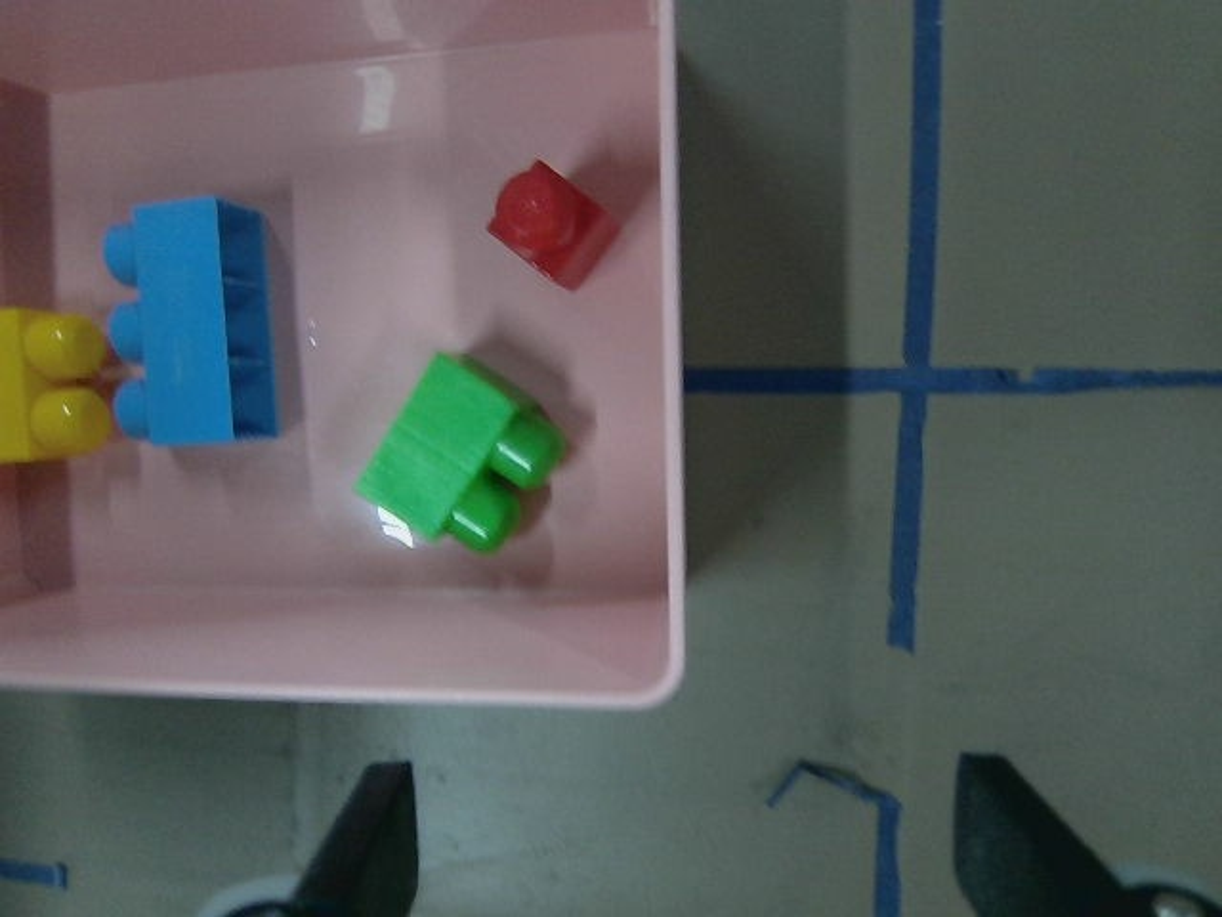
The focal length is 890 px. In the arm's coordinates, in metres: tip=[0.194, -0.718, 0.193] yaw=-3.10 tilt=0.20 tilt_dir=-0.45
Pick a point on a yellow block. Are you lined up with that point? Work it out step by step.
Yellow block: pixel (52, 419)
Spot straight below the gripper: (732, 593)
Gap right in the image ≈ -0.273 m
Gap up in the image ≈ 0.076 m
Image right, in the arm's axes = (cos(yaw), sin(yaw)) = (cos(-3.10), sin(-3.10)) = (-0.999, -0.042)
Image up, in the arm's axes = (-sin(yaw), cos(yaw)) = (0.042, -0.999)
Move = gap right × image right + gap up × image up = -0.273 × (-0.999, -0.042) + 0.076 × (0.042, -0.999) = (0.276, -0.064) m
New position = tip + move = (0.194, -0.718) + (0.276, -0.064) = (0.470, -0.782) m
Length of the move = √(0.276² + (-0.064)²) = 0.283 m
Lined up (within 0.02 m)? 0.283 ≥ 0.02, so no
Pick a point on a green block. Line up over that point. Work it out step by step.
Green block: pixel (468, 440)
Spot straight below the gripper: (732, 593)
Gap right in the image ≈ -0.093 m
Gap up in the image ≈ 0.063 m
Image right, in the arm's axes = (cos(yaw), sin(yaw)) = (cos(-3.10), sin(-3.10)) = (-0.999, -0.042)
Image up, in the arm's axes = (-sin(yaw), cos(yaw)) = (0.042, -0.999)
Move = gap right × image right + gap up × image up = -0.093 × (-0.999, -0.042) + 0.063 × (0.042, -0.999) = (0.096, -0.059) m
New position = tip + move = (0.194, -0.718) + (0.096, -0.059) = (0.290, -0.777) m
Length of the move = √(0.096² + (-0.059)²) = 0.113 m
Lined up before the move (within 0.02 m)? 0.113 ≥ 0.02, so no
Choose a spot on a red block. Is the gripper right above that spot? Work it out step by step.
Red block: pixel (548, 224)
Spot straight below the gripper: (732, 593)
Gap right in the image ≈ -0.058 m
Gap up in the image ≈ 0.138 m
Image right, in the arm's axes = (cos(yaw), sin(yaw)) = (cos(-3.10), sin(-3.10)) = (-0.999, -0.042)
Image up, in the arm's axes = (-sin(yaw), cos(yaw)) = (0.042, -0.999)
Move = gap right × image right + gap up × image up = -0.058 × (-0.999, -0.042) + 0.138 × (0.042, -0.999) = (0.064, -0.135) m
New position = tip + move = (0.194, -0.718) + (0.064, -0.135) = (0.258, -0.853) m
Length of the move = √(0.064² + (-0.135)²) = 0.149 m
Lined up (within 0.02 m)? 0.149 ≥ 0.02, so no
